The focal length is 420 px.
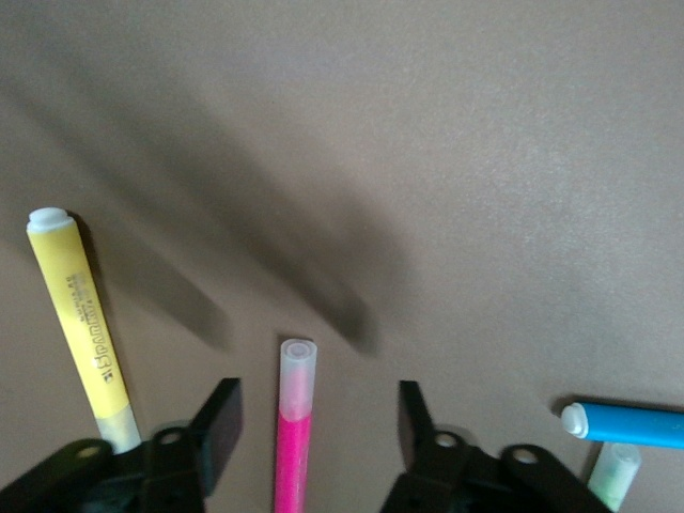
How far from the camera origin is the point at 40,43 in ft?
0.431

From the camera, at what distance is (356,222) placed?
0.154m

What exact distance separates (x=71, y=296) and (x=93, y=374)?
39 mm

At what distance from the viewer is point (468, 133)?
0.453 ft

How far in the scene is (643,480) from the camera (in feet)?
0.674

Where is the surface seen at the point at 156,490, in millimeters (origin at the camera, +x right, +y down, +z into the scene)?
(-40, 48, 86)

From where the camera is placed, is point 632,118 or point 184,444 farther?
point 632,118

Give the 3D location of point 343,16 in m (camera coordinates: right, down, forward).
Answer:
(0.000, -0.074, 0.125)

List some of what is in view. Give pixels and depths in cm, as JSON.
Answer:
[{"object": "yellow marker", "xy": [80, 326], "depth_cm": 16.5}]

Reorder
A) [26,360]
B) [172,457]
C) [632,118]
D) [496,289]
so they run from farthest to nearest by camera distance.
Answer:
[26,360] → [496,289] → [632,118] → [172,457]

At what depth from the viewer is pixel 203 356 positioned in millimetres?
183

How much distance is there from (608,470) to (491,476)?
0.444ft

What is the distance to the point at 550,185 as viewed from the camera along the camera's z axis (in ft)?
0.474

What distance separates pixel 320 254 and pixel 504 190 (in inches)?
2.81

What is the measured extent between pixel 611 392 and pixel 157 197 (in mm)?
209

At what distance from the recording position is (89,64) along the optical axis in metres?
0.133

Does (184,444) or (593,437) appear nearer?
(184,444)

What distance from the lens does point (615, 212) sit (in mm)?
148
